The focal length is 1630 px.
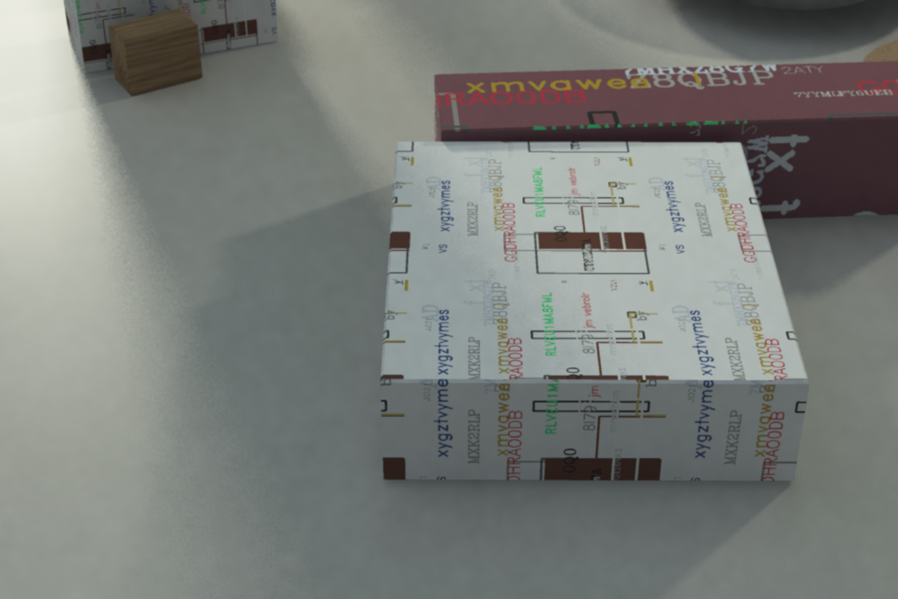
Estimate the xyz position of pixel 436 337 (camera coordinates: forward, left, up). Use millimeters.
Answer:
(496, 4, -12)

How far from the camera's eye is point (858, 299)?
0.581m

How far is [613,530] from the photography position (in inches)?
19.05

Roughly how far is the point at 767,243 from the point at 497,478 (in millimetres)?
123

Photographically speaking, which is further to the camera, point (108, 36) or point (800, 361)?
point (108, 36)

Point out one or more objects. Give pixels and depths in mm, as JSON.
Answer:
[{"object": "block", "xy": [156, 52], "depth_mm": 701}]

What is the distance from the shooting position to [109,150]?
668 mm

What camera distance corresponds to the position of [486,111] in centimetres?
60.6

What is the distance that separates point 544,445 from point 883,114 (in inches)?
8.10

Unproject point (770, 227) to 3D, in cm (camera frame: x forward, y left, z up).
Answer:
(62.0, -12.3, 2.7)

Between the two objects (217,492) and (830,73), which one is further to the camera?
(830,73)

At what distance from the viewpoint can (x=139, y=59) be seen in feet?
2.291

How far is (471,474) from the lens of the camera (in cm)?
50.0

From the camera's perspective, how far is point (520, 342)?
19.46 inches

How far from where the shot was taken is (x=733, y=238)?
54.2 centimetres

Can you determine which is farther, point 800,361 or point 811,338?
point 811,338

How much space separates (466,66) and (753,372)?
0.289 metres

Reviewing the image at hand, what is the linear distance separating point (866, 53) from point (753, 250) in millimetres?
242
